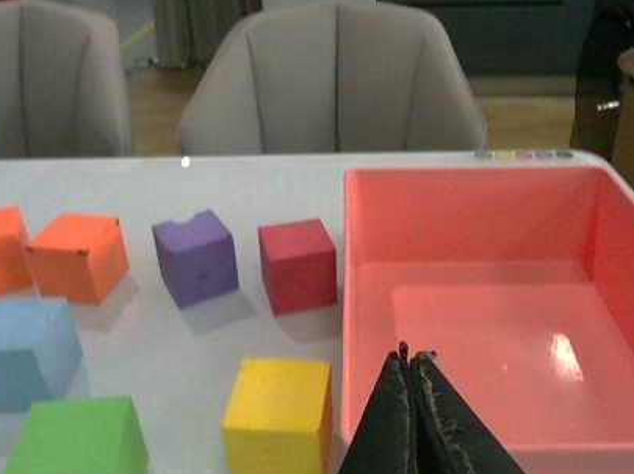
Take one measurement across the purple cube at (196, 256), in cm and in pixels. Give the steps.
Actual size ≈ 7.2 cm
Opposite edges: (187, 222), (208, 297)
Size in the image = sqrt((208 - 187)^2 + (297 - 222)^2) = 78 px
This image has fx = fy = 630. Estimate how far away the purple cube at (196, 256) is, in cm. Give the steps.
Distance from the camera = focal length * actual size / size in the image = 630 * 7.2 / 78 = 58.2 cm
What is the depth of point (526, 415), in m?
0.453
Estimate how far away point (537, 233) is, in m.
0.604
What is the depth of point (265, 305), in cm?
57.7
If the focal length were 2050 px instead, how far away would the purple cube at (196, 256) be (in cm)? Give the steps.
Distance from the camera = focal length * actual size / size in the image = 2050 * 7.2 / 78 = 189.2 cm
